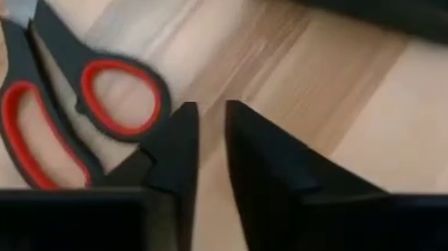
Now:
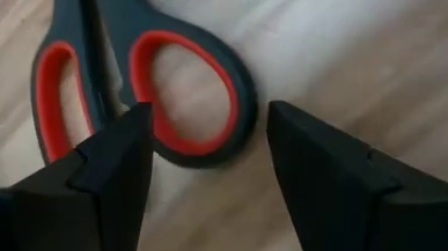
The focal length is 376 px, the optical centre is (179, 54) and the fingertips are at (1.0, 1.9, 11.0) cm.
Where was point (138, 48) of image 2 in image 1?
[85, 75]
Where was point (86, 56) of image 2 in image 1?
[44, 87]
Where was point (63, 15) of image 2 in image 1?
[17, 62]
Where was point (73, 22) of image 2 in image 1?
[28, 65]
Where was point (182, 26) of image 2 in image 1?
[112, 57]
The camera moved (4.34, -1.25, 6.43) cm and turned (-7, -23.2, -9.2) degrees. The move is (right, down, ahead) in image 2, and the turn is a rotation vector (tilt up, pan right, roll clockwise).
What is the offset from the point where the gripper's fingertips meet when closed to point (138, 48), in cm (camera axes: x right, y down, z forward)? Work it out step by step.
In image 1: (85, 75)
Lens distortion: small
Without the rotation = (85, 75) rotated by (7, 23.2, 9.2) degrees = (241, 26)
Parallax in x = 241 - 138 = 103 px
Pixels from centre = 241 - 179 = 62 px
Depth = (focal length · move right - pixels from centre · move ahead) / parallax = (376 · 4.34 - 62 · 6.43) / 103 = (1631.84 - 398.66) / 103 = 1233.18 / 103 = 12.0 cm
Right of the camera = (x - centre x) · depth / focal length = (138 - 179) · 12.0 / 376 = -1.3 cm
Down from the camera = (y - centre y) · depth / focal length = (48 - 54) · 12.0 / 376 = -0.2 cm
From the fingertips = (right, down, depth) - fingertips = (-1.3, -0.2, 12.0) - (1.0, 1.9, 11.0) = (-2.3, -2.1, 1.0) cm
Would closing now pinch that exact spot? no
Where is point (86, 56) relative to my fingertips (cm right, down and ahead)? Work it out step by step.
In image 1: (44, 87)
Lens distortion: small
Without the rotation = (44, 87) rotated by (7, 23.2, 9.2) degrees = (202, 31)
Parallax in x = 202 - 86 = 116 px
Pixels from centre = 202 - 179 = 23 px
Depth = (focal length · move right - pixels from centre · move ahead) / parallax = (376 · 4.34 - 23 · 6.43) / 116 = (1631.84 - 147.89) / 116 = 1483.95 / 116 = 12.8 cm
Right of the camera = (x - centre x) · depth / focal length = (86 - 179) · 12.8 / 376 = -3.2 cm
Down from the camera = (y - centre y) · depth / focal length = (56 - 54) · 12.8 / 376 = 0.1 cm
From the fingertips = (right, down, depth) - fingertips = (-3.2, 0.1, 12.8) - (1.0, 1.9, 11.0) = (-4.2, -1.8, 1.8) cm
Would closing now pinch that exact spot? no
